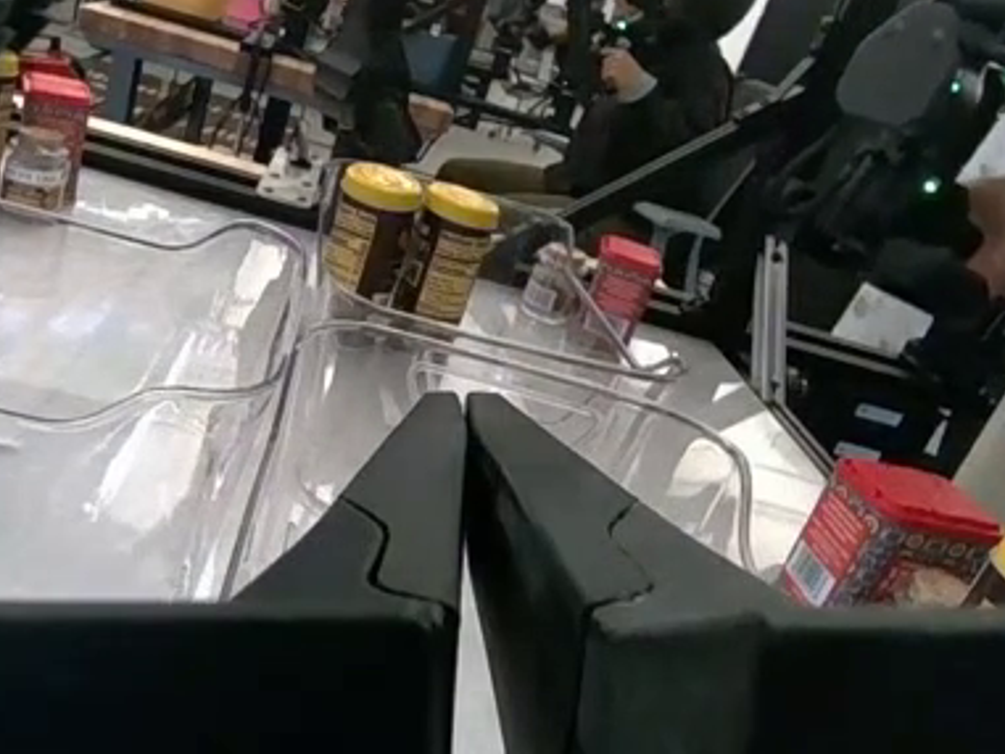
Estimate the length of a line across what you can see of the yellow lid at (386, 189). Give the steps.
Actual span ≈ 4.9 cm
Edge pixels: (344, 175), (421, 201)
Apparent span = √((421 - 344)² + (201 - 175)²) = 81 px
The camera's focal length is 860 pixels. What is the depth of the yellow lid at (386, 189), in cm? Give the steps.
Distance = focal length · actual span / apparent span = 860 · 4.9 / 81 = 52.0 cm
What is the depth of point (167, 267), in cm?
59.7
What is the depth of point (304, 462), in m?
0.42
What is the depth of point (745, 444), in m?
0.60
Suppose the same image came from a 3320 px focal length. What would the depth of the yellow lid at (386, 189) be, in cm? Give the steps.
Distance = focal length · actual span / apparent span = 3320 · 4.9 / 81 = 200.8 cm
